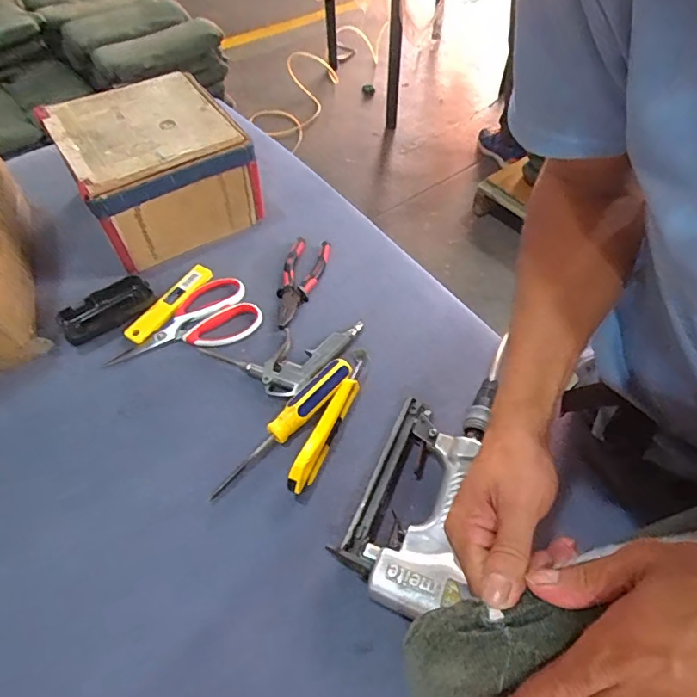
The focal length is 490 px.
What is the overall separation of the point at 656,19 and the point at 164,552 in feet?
1.700

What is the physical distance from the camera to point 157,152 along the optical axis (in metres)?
0.612

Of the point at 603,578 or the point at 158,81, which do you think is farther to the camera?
the point at 158,81

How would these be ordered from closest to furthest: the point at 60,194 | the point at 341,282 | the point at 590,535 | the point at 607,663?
the point at 607,663 → the point at 590,535 → the point at 341,282 → the point at 60,194

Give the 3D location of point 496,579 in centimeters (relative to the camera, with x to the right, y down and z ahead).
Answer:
(8.3, 13.0, 27.5)

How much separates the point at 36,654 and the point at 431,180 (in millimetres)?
1890

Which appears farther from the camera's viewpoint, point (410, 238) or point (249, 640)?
point (410, 238)

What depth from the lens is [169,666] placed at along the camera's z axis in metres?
0.422

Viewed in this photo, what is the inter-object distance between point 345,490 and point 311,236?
0.359 metres

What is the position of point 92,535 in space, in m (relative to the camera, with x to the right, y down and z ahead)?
(-0.248, 0.181, 0.474)

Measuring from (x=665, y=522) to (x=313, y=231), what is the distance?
52.8 centimetres

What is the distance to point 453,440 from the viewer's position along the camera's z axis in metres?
0.491

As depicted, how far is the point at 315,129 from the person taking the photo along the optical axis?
2.160 metres

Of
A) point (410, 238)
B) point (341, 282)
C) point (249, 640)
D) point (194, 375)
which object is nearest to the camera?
point (249, 640)

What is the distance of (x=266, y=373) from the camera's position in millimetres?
552

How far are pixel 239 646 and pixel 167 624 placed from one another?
7.0 cm

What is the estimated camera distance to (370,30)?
91.80 inches

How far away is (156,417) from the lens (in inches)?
21.61

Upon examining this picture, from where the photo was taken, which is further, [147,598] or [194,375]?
[194,375]

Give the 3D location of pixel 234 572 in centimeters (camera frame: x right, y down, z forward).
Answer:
(-10.6, 20.8, 45.4)

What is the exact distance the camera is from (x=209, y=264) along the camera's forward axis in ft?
2.189

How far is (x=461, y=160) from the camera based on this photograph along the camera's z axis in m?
2.009

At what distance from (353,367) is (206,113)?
0.409m
